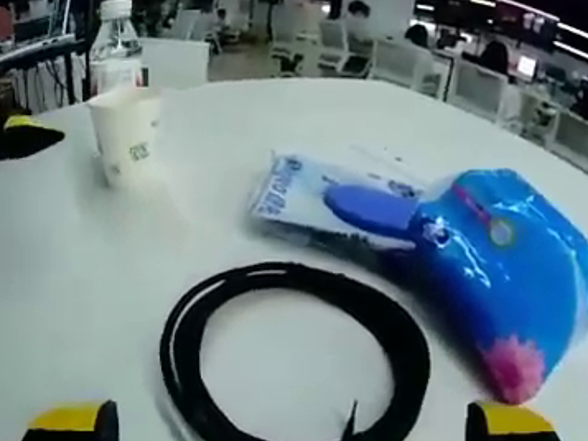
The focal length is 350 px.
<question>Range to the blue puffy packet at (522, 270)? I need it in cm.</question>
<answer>16.1 centimetres</answer>
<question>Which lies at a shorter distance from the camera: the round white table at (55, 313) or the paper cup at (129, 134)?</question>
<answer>the round white table</answer>
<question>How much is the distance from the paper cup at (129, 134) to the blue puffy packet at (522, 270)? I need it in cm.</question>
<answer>29.9 centimetres</answer>
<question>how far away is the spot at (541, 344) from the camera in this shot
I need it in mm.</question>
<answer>135 millimetres</answer>
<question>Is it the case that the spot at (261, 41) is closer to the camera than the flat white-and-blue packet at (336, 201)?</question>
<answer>no</answer>
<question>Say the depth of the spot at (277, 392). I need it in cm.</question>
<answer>15.3 centimetres</answer>
